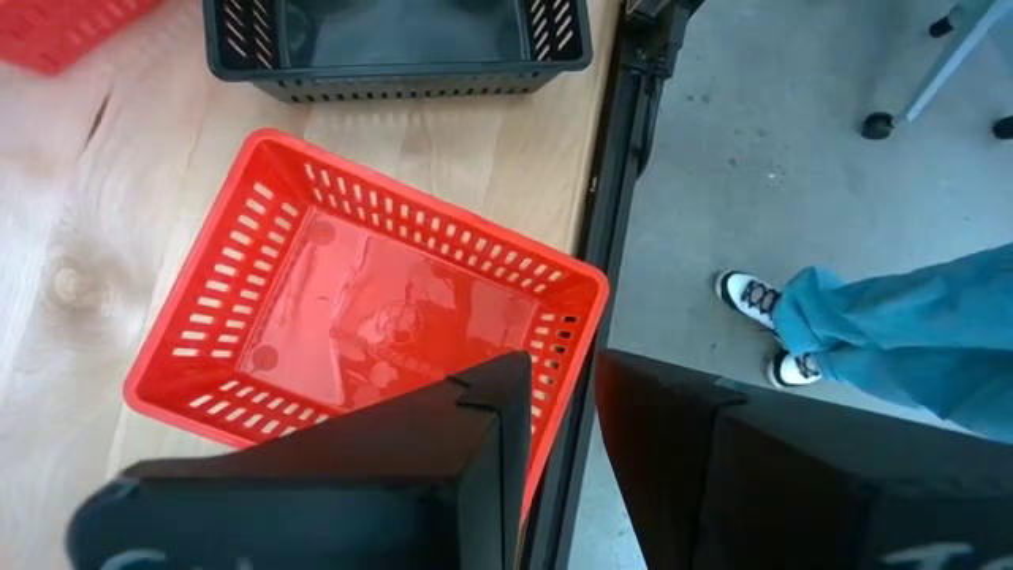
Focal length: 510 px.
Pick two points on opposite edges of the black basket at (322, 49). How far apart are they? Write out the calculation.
Real span ≈ 16.2 cm
Edges: (208, 51), (591, 51)
Span in pixels = 591 - 208 = 383 px
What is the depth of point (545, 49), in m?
0.26
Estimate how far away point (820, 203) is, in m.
1.22
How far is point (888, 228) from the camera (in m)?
1.24
